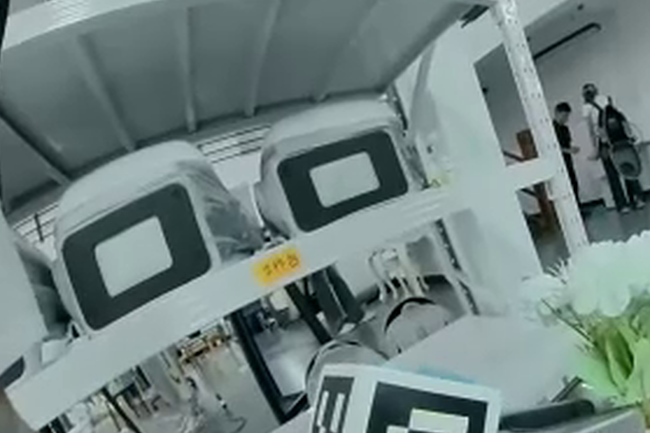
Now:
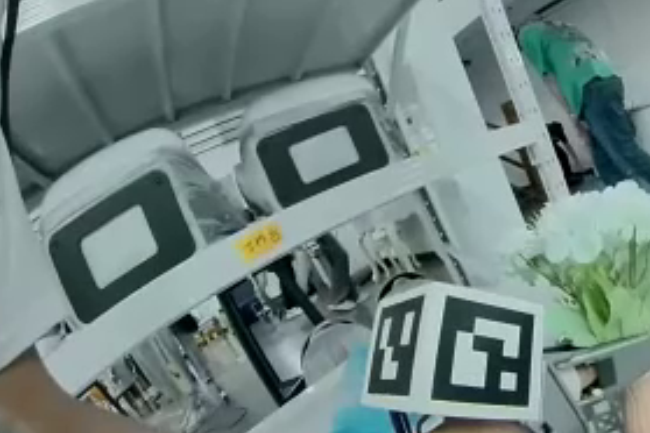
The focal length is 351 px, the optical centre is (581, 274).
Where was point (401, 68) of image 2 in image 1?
[423, 96]
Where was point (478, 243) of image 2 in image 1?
[492, 273]
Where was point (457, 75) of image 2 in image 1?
[477, 104]
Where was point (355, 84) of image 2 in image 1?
[378, 111]
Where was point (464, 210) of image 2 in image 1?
[478, 238]
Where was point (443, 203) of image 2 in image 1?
[459, 233]
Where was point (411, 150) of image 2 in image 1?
[429, 178]
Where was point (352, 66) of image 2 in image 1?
[375, 91]
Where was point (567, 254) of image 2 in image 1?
[595, 308]
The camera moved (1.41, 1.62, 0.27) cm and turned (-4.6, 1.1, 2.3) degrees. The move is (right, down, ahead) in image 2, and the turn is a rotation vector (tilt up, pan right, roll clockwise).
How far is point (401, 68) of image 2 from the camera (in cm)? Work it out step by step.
In image 1: (423, 96)
Lens distortion: too large to triangulate
Depth by eye ≈ 90.1 cm
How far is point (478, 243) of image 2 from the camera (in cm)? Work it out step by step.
In image 1: (492, 273)
Lens distortion: small
Without the rotation = (492, 273) rotated by (4.6, -1.1, -2.3) degrees = (484, 248)
Disparity in x = 484 − 478 = 6 px, too small to triangulate
Depth by eye ≈ 114.9 cm
